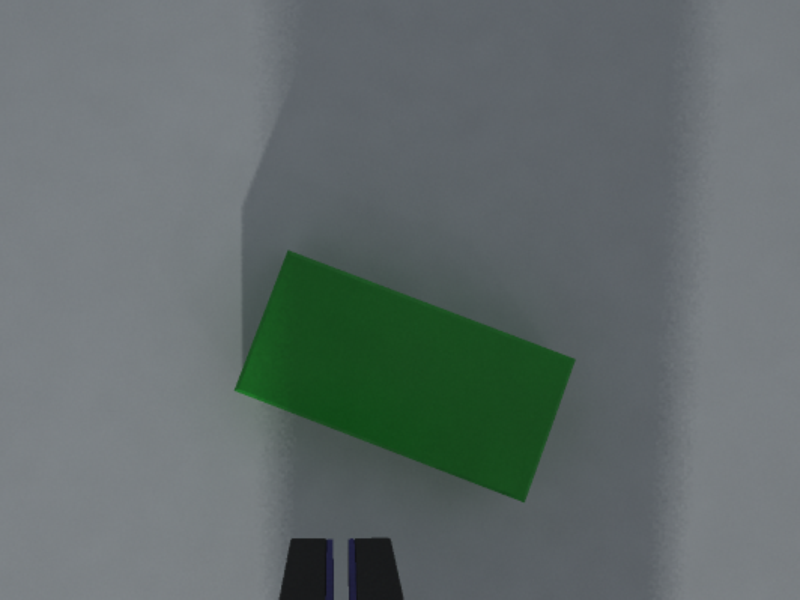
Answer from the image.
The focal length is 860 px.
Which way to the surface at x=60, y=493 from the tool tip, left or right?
Left, that's it.
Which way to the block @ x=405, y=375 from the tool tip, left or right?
Right, that's it.
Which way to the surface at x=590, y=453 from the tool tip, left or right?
Right, that's it.
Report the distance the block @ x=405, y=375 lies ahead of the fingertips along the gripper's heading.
Estimated 0.095 metres.
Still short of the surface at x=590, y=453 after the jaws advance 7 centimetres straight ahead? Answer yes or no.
yes
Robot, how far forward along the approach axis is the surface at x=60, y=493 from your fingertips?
Approximately 0.107 metres.
